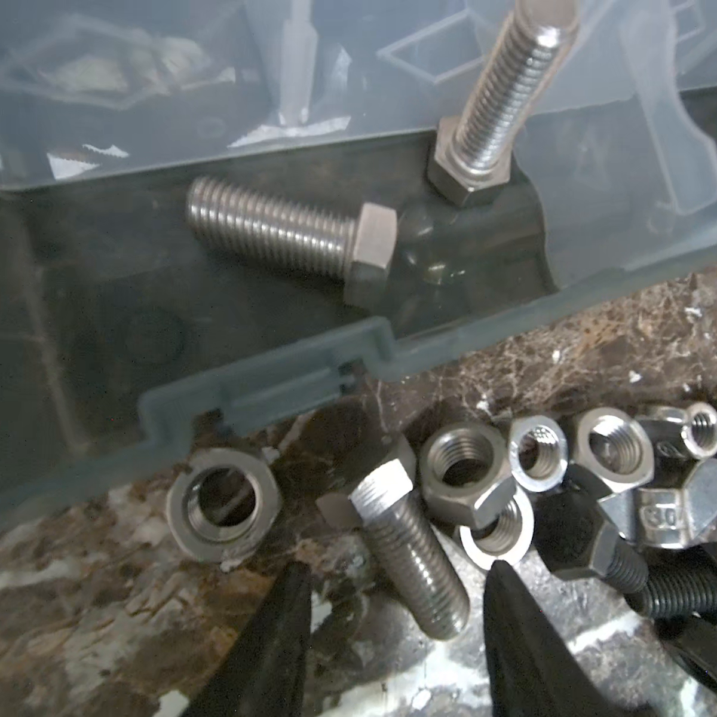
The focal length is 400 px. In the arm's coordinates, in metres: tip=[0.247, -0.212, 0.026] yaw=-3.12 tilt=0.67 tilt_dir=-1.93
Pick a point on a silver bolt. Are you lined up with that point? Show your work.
Silver bolt: pixel (290, 235)
Going straight down, the gripper lands at: (383, 577)
Gap right in the picture ≈ -0.025 m
Gap up in the picture ≈ 0.079 m
Picture right, in the arm's axes = (cos(yaw), sin(yaw)) = (cos(-3.12), sin(-3.12)) = (-1.000, -0.022)
Picture up, in the arm's axes = (-sin(yaw), cos(yaw)) = (0.022, -1.000)
Move = gap right × picture right + gap up × picture up = -0.025 × (-1.000, -0.022) + 0.079 × (0.022, -1.000) = (0.027, -0.078) m
New position = tip + move = (0.247, -0.212) + (0.027, -0.078) = (0.274, -0.290) m
Length of the move = √(0.027² + (-0.078)²) = 0.083 m
Lined up (within 0.02 m)? 0.083 ≥ 0.02, so no
